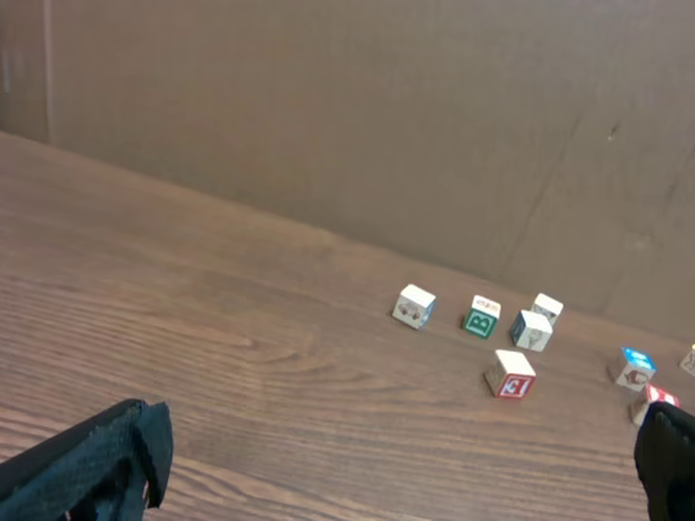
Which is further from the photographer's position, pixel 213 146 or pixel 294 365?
pixel 213 146

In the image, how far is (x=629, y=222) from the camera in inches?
22.17

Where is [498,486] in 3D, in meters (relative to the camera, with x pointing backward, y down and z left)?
(-0.322, 0.160, -0.107)

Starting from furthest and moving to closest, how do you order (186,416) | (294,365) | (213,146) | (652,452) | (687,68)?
(213,146), (687,68), (294,365), (186,416), (652,452)

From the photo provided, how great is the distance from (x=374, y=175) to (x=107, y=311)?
34.9 centimetres

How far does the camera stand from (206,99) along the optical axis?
0.616 metres

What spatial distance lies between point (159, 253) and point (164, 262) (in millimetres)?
16

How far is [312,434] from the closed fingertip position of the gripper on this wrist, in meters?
0.249

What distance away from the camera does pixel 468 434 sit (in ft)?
1.184

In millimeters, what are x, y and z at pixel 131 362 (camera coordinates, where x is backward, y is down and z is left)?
(-346, 72, 152)

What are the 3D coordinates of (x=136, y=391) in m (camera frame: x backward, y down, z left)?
(-0.323, 0.087, 0.139)

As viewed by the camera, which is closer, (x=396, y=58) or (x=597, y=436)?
(x=597, y=436)

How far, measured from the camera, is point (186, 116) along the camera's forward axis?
0.633 meters

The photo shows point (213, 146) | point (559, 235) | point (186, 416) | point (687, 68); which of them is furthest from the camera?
point (213, 146)

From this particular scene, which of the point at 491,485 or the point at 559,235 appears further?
the point at 559,235

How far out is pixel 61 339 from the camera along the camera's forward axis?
34.8 centimetres

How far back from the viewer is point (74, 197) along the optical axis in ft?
1.752

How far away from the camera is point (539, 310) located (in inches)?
20.78

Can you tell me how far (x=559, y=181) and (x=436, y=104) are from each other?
17.9 cm

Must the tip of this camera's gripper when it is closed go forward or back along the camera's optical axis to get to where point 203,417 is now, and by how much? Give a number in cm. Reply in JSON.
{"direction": "forward", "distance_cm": 22.3}

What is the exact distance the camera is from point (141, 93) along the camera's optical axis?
24.96 inches

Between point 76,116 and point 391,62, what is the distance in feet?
1.442

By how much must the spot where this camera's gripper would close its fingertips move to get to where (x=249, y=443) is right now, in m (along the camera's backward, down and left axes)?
(-0.213, 0.084, 0.070)

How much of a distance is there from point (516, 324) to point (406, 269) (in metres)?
0.149

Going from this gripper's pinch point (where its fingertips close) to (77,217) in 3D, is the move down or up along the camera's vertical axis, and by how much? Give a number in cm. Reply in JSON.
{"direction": "up", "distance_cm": 7.7}

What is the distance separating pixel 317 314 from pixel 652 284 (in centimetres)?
45.6

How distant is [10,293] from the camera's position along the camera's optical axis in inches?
14.87
